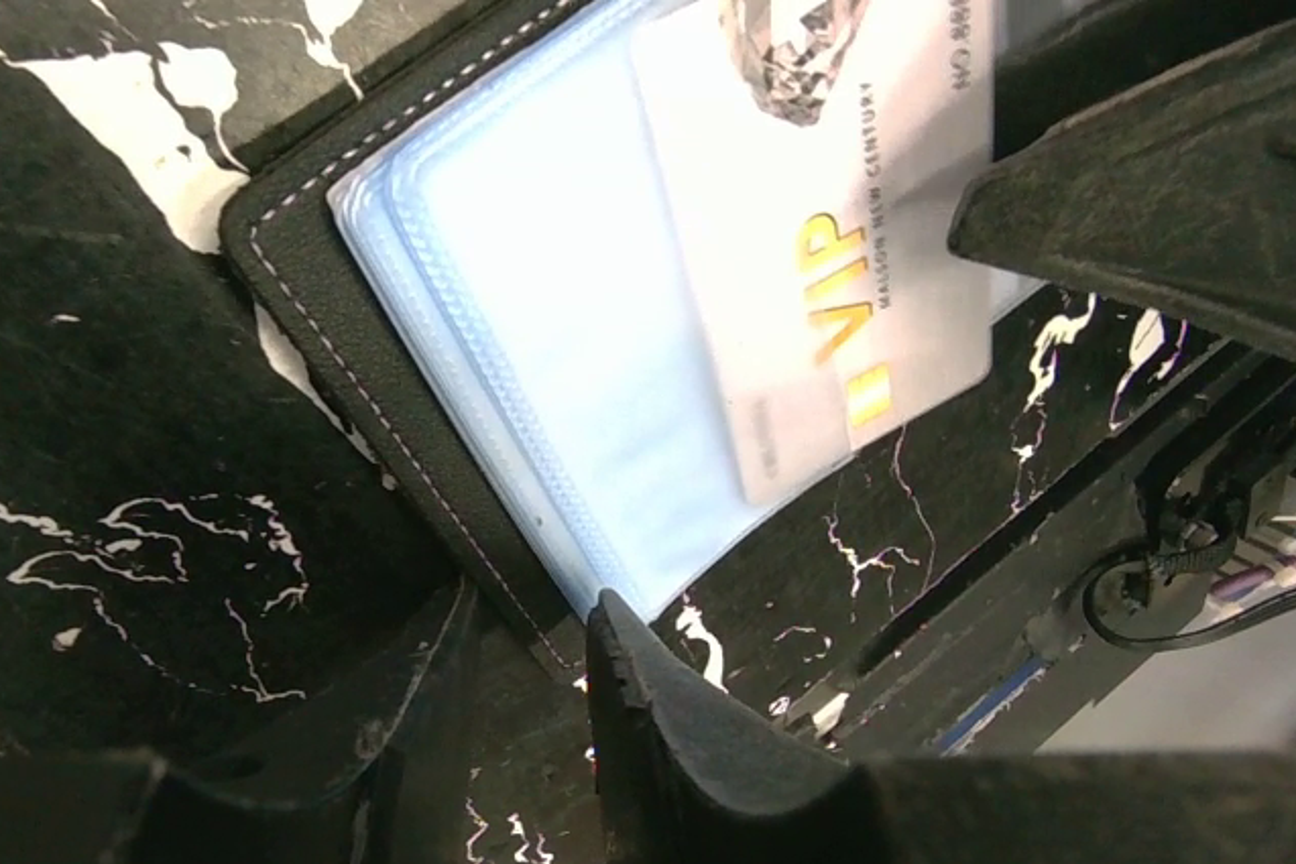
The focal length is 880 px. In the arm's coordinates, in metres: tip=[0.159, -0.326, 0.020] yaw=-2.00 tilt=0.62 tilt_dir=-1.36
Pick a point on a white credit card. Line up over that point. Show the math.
White credit card: pixel (845, 310)
Going straight down, the gripper lands at: (522, 598)
Gap right in the picture ≈ 0.058 m
Gap up in the picture ≈ 0.044 m
Picture right, in the arm's axes = (cos(yaw), sin(yaw)) = (cos(-2.00), sin(-2.00)) = (-0.416, -0.909)
Picture up, in the arm's axes = (-sin(yaw), cos(yaw)) = (0.909, -0.416)
Move = gap right × picture right + gap up × picture up = 0.058 × (-0.416, -0.909) + 0.044 × (0.909, -0.416) = (0.016, -0.071) m
New position = tip + move = (0.159, -0.326) + (0.016, -0.071) = (0.175, -0.397) m
Distance to move = √(0.016² + (-0.071)²) = 0.073 m
Lined up to begin with (within 0.02 m)? 0.073 ≥ 0.02, so no
